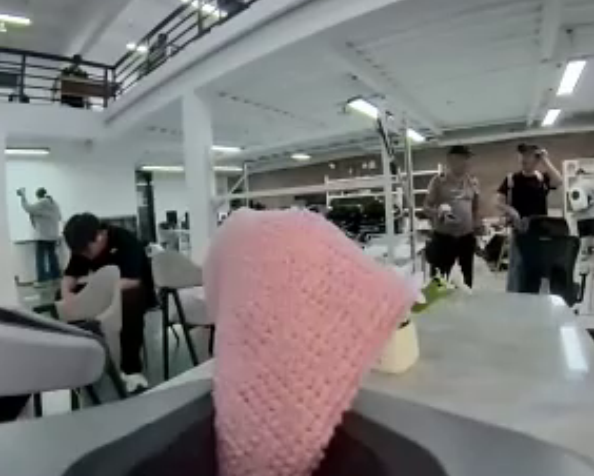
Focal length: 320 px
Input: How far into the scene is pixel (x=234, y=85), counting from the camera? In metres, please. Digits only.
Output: 3.45
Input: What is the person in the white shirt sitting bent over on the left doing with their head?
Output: Their shirt is black; their head is bowed.
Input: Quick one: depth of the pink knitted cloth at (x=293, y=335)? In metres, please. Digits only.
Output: 0.07
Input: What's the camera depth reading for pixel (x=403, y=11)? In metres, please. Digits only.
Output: 1.99
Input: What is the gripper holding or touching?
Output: A pink knitted cloth.
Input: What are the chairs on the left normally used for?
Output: They are used for sitting on.
